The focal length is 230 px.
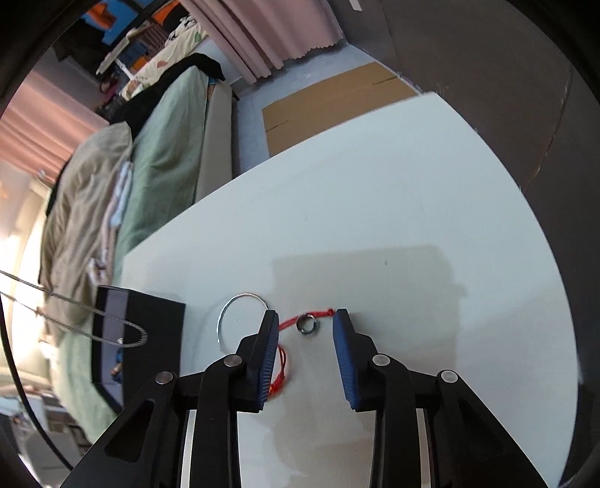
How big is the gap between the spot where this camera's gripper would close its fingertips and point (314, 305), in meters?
0.01

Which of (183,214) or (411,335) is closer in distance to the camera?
(411,335)

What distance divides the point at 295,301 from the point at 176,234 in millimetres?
166

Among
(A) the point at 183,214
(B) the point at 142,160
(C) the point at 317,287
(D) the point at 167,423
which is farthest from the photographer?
(B) the point at 142,160

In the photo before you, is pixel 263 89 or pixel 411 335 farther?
pixel 263 89

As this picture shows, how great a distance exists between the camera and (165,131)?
0.48 m

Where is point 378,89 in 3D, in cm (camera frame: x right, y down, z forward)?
(32.5, -72.4, 75.7)

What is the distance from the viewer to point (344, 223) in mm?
143

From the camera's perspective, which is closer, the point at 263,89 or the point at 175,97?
the point at 175,97

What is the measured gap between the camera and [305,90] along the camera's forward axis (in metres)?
0.95

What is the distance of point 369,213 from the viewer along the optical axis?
13.7 centimetres

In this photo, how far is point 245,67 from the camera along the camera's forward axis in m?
1.01

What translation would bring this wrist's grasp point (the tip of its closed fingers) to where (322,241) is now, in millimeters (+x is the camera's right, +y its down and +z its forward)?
(11, -48, 17)

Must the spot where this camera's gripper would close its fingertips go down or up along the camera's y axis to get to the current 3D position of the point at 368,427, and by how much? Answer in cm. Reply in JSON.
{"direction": "down", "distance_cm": 5.7}

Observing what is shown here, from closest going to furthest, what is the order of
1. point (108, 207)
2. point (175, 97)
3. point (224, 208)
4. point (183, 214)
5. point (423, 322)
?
point (423, 322)
point (224, 208)
point (183, 214)
point (108, 207)
point (175, 97)

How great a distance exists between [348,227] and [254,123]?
1143 mm

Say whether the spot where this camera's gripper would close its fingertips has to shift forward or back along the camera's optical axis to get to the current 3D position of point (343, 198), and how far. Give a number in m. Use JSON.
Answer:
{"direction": "forward", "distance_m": 0.019}

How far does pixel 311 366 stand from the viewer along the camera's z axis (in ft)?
0.41

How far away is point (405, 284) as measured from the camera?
0.380ft

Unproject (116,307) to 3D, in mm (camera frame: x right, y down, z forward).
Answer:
(-210, 55, 193)

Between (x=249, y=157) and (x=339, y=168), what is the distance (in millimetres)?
904

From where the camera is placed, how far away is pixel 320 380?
0.393 ft

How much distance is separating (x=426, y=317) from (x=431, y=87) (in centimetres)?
88.9

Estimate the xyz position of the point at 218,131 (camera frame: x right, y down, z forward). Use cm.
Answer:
(-33.4, -50.2, 77.5)

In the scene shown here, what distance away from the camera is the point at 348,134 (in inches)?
6.43

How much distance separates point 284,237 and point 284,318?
5.6cm

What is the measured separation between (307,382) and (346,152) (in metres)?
0.16
